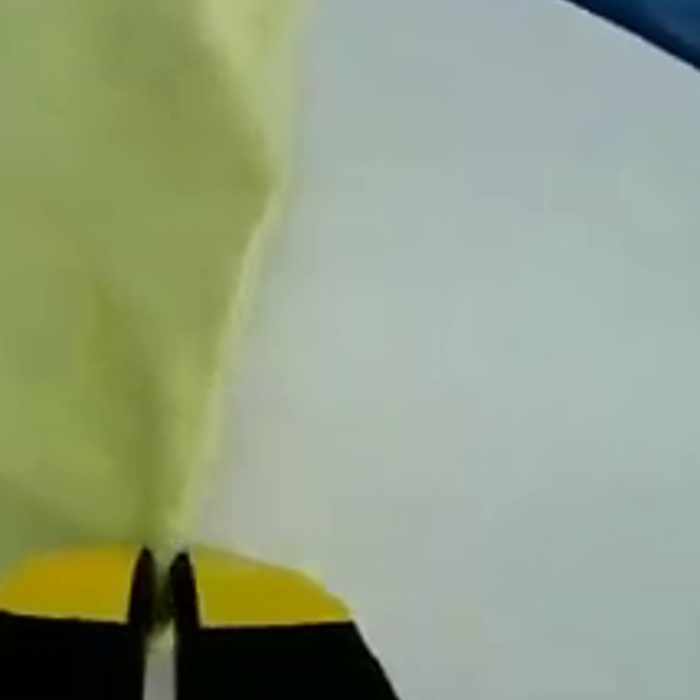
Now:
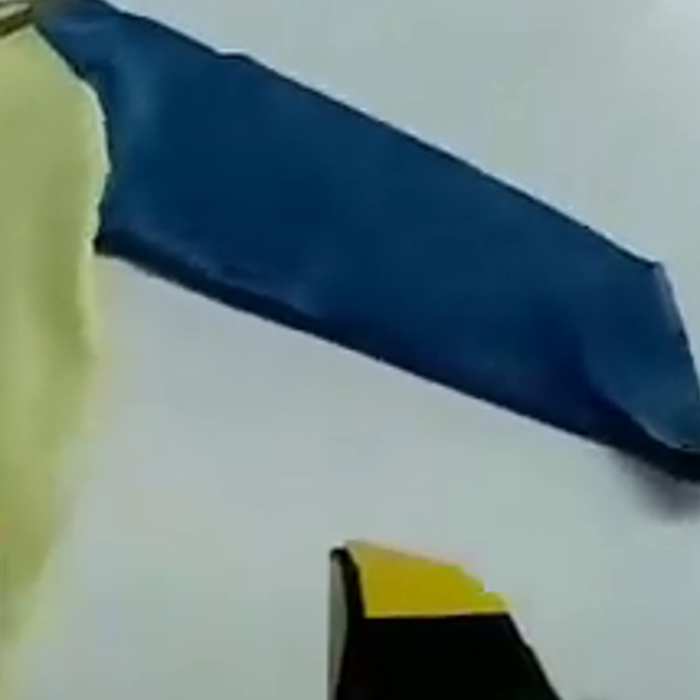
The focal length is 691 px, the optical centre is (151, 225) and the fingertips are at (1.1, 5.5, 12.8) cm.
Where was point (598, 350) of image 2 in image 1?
out of view
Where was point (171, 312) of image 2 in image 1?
out of view
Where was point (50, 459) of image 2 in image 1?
[256, 104]
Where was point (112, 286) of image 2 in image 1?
out of view
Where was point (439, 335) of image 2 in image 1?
[642, 0]
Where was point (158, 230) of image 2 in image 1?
out of view
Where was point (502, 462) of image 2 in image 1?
out of view
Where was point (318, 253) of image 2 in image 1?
out of view
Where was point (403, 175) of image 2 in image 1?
out of view
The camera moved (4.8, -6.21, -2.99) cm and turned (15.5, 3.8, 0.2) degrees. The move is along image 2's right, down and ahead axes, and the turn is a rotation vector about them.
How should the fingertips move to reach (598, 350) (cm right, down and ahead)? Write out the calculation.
In image 1: out of view, so can't triangulate
Estimated depth ≈ 21.3 cm
Right of the camera ≈ 16.4 cm
Down from the camera ≈ 4.6 cm
Offset = (right, down, depth) - fingertips = (16.4, 4.6, 21.3) - (1.1, 5.5, 12.8) = (15.3, -0.9, 8.5) cm
Between the fingers? no
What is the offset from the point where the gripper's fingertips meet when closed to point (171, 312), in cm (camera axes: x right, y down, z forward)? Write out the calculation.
In image 1: out of view, so can't triangulate
Estimated depth ≈ 24.7 cm
Right of the camera = (x - centre x) * depth / focal length = (171 - 151) * 24.7 / 691 = 0.7 cm
Down from the camera = (y - centre y) * depth / focal length = (312 - 225) * 24.7 / 691 = 3.1 cm
Offset = (right, down, depth) - fingertips = (0.7, 3.1, 24.7) - (1.1, 5.5, 12.8) = (-0.4, -2.4, 11.9) cm
Between the fingers? no
